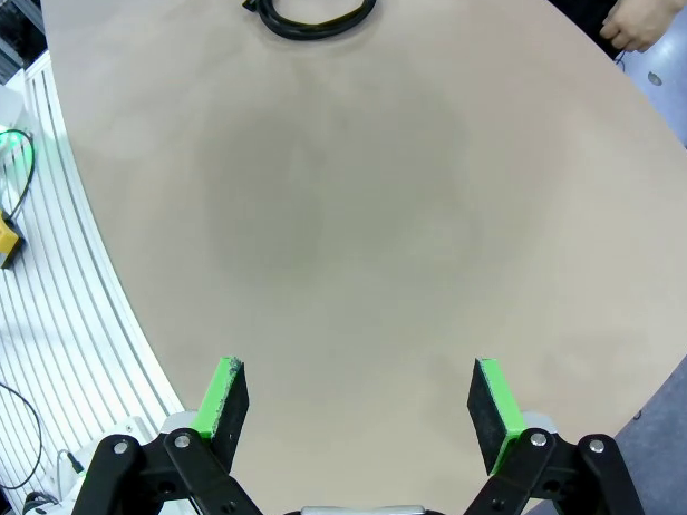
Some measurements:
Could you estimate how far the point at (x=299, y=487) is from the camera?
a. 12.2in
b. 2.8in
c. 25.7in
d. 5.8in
a.
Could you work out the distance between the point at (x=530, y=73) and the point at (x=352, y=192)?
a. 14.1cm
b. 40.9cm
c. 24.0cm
c.
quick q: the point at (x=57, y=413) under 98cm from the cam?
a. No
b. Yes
b.
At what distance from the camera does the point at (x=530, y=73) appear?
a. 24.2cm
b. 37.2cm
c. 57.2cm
b.
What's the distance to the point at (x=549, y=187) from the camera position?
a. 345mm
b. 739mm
a.
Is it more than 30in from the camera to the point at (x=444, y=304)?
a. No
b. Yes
a.
